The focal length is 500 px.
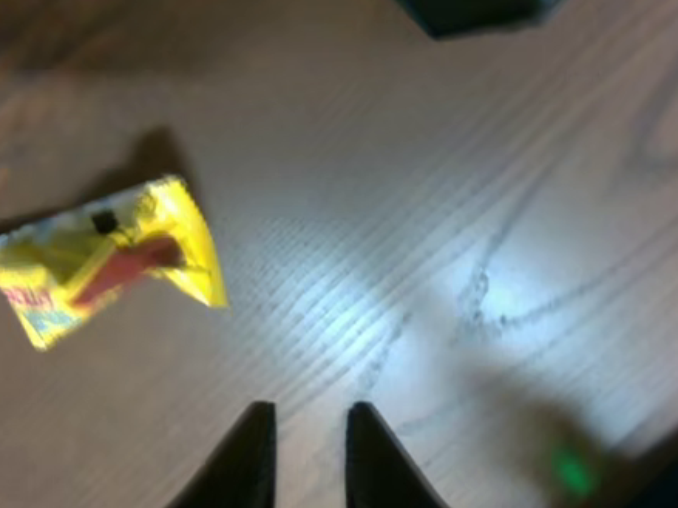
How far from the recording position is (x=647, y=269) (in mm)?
270

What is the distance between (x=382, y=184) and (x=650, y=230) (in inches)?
5.65

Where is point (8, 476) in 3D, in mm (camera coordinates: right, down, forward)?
(-167, 113, 242)

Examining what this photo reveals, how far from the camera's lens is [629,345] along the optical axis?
11.10 inches

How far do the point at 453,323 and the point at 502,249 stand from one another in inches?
1.75

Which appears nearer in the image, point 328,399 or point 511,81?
point 511,81

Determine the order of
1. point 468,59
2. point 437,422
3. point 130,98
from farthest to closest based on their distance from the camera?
point 437,422, point 468,59, point 130,98

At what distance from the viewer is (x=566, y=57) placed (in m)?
0.228

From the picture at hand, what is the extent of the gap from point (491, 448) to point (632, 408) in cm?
8.5

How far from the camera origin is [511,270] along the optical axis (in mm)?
256

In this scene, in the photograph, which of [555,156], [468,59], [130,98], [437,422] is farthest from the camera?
[437,422]

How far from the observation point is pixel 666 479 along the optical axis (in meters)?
0.313

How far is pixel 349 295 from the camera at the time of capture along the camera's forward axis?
0.245 meters

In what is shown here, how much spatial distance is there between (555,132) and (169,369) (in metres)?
0.215

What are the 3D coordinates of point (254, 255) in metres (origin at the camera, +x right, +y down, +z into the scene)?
(-0.040, 0.001, 0.230)

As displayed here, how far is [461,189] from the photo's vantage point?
9.38 inches

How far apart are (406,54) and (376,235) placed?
0.081 m

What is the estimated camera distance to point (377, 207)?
23.4 cm

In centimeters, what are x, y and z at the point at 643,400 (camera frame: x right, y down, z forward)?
(17.3, 8.4, 29.6)

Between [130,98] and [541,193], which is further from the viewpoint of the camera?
[541,193]

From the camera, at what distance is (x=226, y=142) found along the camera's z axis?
213 millimetres

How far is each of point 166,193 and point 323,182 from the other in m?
0.073
